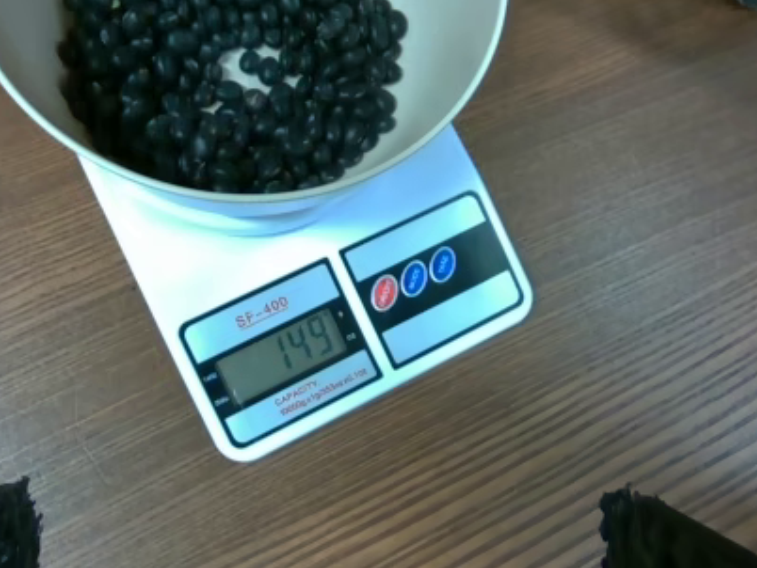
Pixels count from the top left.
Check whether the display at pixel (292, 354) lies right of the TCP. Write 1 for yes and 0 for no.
0

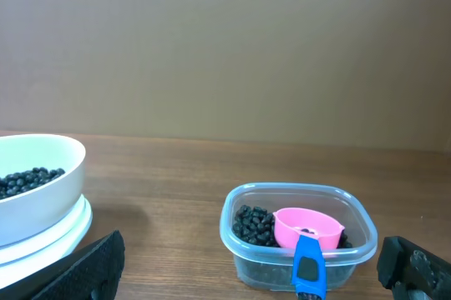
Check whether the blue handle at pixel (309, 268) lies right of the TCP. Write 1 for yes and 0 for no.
1

